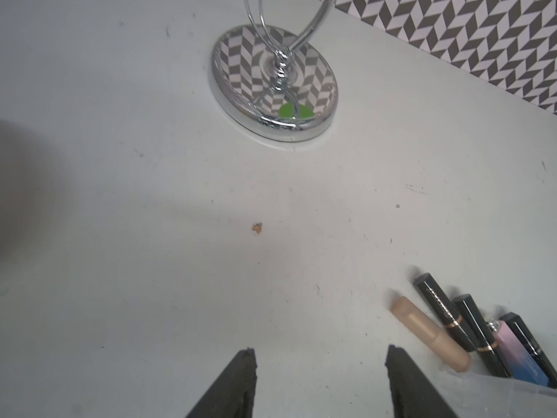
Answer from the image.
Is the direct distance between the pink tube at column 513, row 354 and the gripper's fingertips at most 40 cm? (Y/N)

Y

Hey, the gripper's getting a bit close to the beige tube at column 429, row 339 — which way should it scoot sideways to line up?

right

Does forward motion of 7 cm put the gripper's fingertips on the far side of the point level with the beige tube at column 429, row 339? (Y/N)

N

